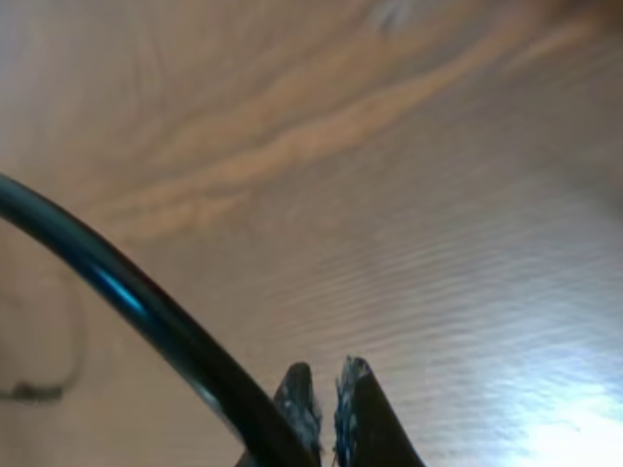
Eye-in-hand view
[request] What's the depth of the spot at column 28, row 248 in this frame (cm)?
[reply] ~41.9 centimeters.
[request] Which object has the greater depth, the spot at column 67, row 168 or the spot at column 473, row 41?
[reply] The spot at column 67, row 168.
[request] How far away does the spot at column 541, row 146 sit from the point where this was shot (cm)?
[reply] ~19.5 centimeters.
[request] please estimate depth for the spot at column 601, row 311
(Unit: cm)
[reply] ~19.3 centimeters.
